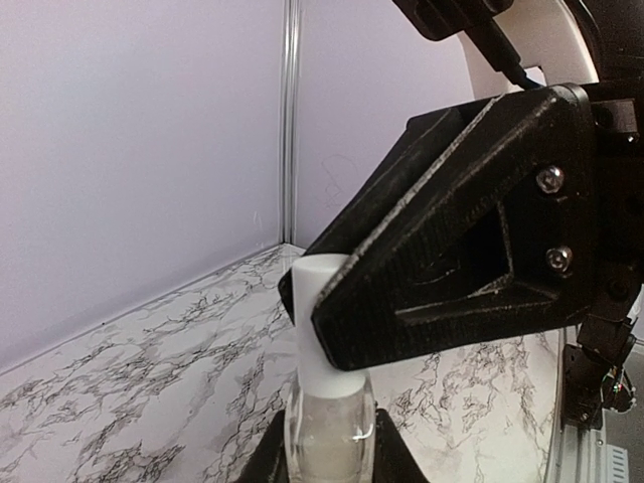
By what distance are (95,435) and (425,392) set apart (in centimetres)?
44.5

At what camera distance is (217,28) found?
59.4 cm

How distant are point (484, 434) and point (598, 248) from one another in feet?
1.274

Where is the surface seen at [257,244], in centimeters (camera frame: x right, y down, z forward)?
(-18.6, -1.0, 87.5)

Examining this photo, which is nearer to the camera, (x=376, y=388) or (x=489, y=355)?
(x=376, y=388)

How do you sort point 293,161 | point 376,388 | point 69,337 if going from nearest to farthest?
point 376,388
point 69,337
point 293,161

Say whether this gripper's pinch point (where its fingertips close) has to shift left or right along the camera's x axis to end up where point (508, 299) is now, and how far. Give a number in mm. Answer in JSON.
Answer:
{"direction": "right", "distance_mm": 44}

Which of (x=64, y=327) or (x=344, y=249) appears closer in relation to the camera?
(x=344, y=249)

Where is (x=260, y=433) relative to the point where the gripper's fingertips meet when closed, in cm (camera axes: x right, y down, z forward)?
(-8.3, 16.9, 26.9)

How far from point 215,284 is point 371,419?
66.6cm

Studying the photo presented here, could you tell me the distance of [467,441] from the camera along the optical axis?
34.8 cm

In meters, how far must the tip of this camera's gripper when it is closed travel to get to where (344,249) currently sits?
0.054

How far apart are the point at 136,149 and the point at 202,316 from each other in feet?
1.092

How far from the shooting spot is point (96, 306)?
53.2cm

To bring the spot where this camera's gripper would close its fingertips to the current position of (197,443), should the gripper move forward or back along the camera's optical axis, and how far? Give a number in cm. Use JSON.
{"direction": "forward", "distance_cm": 24.3}

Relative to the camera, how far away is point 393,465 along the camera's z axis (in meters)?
0.061

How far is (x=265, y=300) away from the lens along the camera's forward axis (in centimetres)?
64.7

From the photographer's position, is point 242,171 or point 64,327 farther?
point 242,171

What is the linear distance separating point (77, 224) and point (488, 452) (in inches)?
27.72

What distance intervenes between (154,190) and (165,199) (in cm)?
3.3

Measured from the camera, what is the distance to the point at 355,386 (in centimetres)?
7.2

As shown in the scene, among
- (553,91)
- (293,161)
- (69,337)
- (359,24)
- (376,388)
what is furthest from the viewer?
(293,161)

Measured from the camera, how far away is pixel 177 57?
0.547 m

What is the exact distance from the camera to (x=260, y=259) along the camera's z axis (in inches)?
32.21

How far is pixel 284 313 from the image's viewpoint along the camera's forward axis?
0.604 meters

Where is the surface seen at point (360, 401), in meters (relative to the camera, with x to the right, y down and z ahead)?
(0.007, 0.036, 0.073)

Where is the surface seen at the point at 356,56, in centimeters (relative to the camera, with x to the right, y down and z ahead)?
(6.5, -43.6, 69.2)
